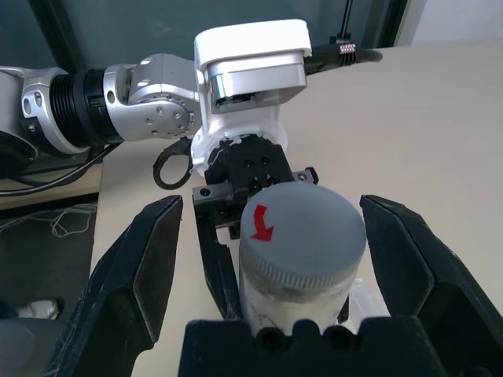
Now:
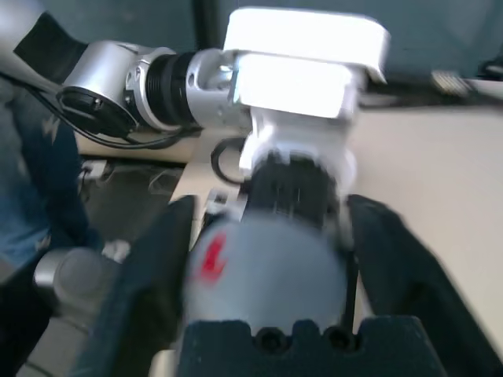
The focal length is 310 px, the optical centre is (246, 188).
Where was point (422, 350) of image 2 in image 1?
on the gripper
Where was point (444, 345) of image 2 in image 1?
on the gripper
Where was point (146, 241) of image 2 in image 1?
on the gripper
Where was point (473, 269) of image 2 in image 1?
hidden
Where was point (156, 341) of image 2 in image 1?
on the gripper
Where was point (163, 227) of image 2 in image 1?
on the gripper
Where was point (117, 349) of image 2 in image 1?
on the gripper
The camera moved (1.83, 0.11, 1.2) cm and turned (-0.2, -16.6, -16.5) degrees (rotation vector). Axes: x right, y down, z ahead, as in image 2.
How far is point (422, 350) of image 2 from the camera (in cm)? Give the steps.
In image 1: it moves with the camera, so can't triangulate
Estimated depth ≈ 5.8 cm
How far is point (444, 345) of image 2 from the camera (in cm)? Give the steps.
In image 1: it moves with the camera, so can't triangulate
Estimated depth ≈ 7.2 cm
